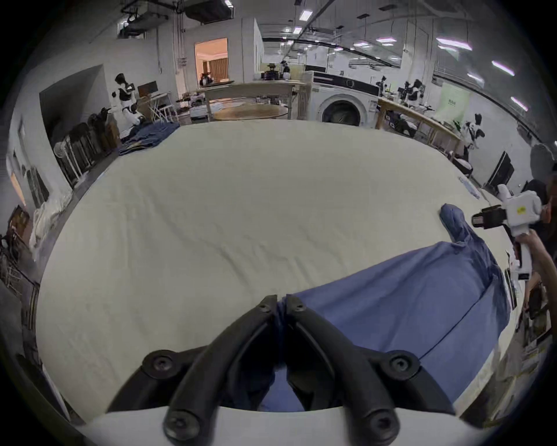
the camera and the spot at pixel (218, 152) less than 100 centimetres apart? Yes or no?
=> Yes.
Report the depth value at the spot at pixel (303, 290).
=> Around 19 centimetres.
the depth at the spot at pixel (189, 313)?
=> Around 16 centimetres.
What is the direct line distance between the spot at pixel (303, 290) and the spot at pixel (389, 124)?
=> Around 485 centimetres.
In the actual world, the spot at pixel (300, 292) is how far from the spot at pixel (189, 313)?
=> Around 14 centimetres.
How far does the spot at pixel (314, 166) lie from the point of view of this shot?
=> Around 39 centimetres.
